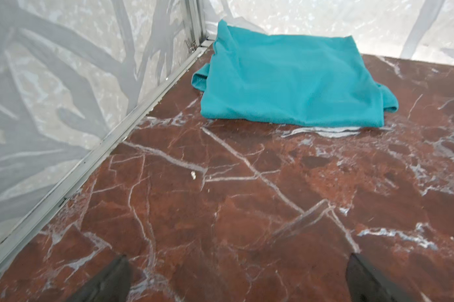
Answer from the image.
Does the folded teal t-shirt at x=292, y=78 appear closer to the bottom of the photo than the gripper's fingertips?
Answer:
No.
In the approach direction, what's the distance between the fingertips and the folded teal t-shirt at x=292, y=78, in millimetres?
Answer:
217 mm.
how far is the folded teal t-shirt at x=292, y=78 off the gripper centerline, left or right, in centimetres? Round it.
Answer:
Right 7 cm.
